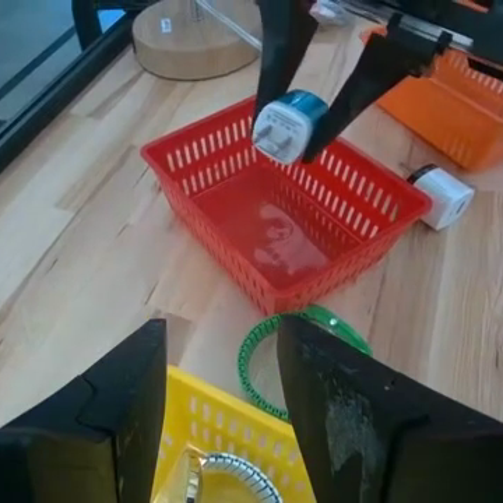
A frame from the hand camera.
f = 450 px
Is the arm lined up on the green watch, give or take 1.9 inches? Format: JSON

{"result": false}

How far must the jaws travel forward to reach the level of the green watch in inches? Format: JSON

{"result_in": 5.1}

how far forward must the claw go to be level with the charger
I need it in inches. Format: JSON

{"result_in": 6.0}

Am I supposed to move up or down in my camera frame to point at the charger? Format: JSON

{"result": "up"}

